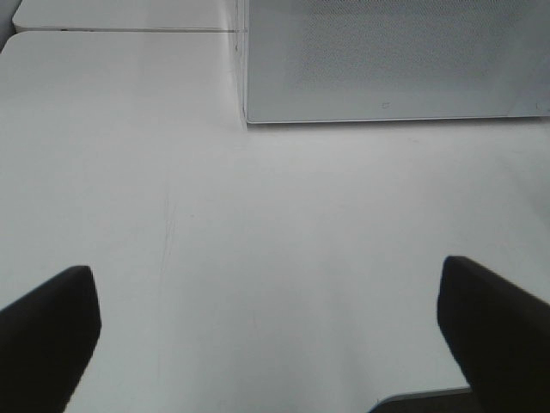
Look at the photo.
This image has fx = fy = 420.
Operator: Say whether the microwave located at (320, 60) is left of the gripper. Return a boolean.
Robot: False
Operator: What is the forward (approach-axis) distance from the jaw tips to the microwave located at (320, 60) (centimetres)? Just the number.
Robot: 41.4
